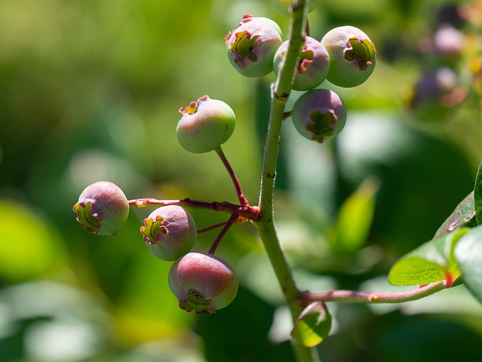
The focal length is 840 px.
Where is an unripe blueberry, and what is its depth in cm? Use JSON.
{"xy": [202, 282], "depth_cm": 11.7}
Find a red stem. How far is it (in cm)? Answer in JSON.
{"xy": [370, 295], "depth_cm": 12.8}
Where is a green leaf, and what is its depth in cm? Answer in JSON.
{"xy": [429, 262], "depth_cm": 11.8}
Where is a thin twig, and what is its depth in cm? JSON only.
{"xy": [232, 176], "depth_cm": 12.8}
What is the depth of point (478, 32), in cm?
19.1
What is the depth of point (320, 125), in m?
0.119
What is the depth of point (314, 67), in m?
0.116
